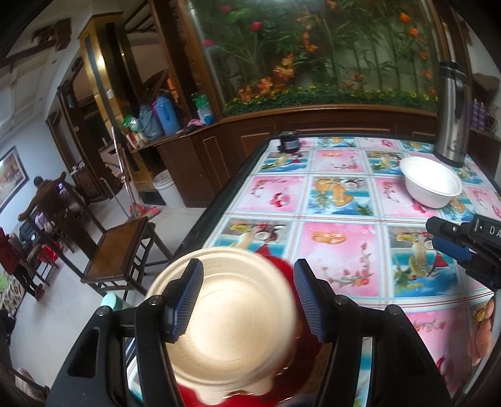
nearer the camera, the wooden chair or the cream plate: cream plate
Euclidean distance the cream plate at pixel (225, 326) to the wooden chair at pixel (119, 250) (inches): 34.7
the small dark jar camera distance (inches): 19.6
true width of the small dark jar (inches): 2.2
